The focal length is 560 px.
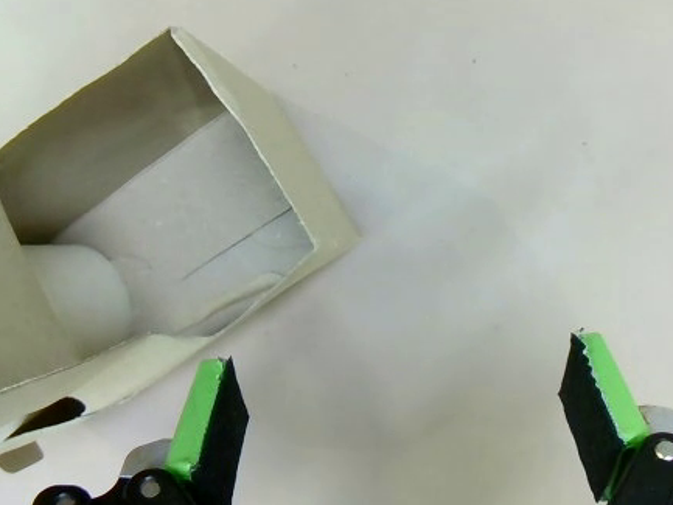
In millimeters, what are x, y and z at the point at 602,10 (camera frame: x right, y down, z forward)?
(119, -108, 218)

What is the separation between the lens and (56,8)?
0.895ft

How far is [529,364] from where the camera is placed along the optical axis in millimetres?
224

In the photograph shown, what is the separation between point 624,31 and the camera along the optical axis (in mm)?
216

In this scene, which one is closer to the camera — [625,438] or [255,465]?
[625,438]

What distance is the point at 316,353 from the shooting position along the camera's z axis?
24.2 cm

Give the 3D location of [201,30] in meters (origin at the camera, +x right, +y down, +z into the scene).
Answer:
(-0.067, -0.107, 0.254)

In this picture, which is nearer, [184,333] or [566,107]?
[566,107]

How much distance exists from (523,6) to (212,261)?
0.18m

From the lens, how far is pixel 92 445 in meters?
0.27

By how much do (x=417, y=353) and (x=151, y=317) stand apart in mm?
124

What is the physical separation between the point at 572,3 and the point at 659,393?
0.584 ft

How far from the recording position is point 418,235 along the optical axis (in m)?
0.23

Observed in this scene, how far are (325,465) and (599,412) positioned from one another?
6.22 inches

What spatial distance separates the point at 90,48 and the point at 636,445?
293mm

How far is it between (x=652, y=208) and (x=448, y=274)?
0.09m

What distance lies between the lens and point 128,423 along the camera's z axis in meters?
0.26

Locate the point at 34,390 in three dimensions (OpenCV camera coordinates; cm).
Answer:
(-7.9, 3.7, 13.1)

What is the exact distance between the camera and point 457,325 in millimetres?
230

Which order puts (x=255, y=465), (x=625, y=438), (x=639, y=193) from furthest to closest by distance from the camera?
(x=255, y=465) > (x=639, y=193) > (x=625, y=438)

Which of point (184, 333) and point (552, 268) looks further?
point (184, 333)

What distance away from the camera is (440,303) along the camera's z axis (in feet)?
0.76

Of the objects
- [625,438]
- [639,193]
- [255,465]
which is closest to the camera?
[625,438]
